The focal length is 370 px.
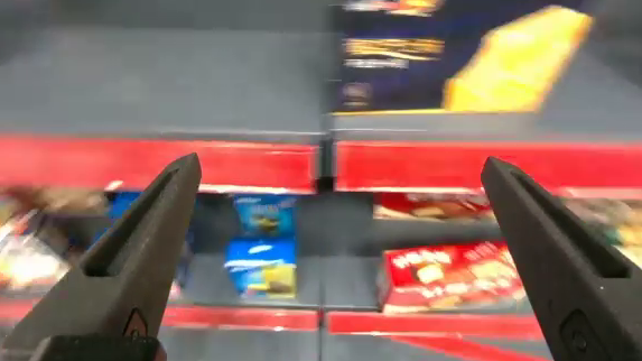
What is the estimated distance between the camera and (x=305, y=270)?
0.65m

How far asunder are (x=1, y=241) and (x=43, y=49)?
322 millimetres

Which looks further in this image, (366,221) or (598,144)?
(366,221)

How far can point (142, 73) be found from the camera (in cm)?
33.5

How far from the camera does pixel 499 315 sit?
0.60m

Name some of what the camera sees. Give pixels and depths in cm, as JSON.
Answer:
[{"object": "red shelf lip", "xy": [280, 166], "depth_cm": 30.8}, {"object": "dark blue box", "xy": [461, 55], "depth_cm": 26.2}]

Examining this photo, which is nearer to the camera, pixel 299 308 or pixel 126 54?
pixel 126 54

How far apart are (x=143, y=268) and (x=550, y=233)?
0.10m

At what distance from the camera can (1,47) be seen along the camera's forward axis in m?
0.35

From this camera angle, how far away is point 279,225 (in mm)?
610

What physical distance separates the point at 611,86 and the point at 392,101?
198 millimetres

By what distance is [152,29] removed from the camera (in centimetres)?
37.6

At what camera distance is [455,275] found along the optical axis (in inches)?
21.11

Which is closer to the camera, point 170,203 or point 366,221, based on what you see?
point 170,203

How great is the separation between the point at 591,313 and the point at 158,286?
0.10 meters

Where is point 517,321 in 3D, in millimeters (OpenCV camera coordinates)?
(318, 229, 598)

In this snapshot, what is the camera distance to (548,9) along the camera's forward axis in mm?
235

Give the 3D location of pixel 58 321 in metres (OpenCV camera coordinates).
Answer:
(-0.047, 0.025, 0.064)
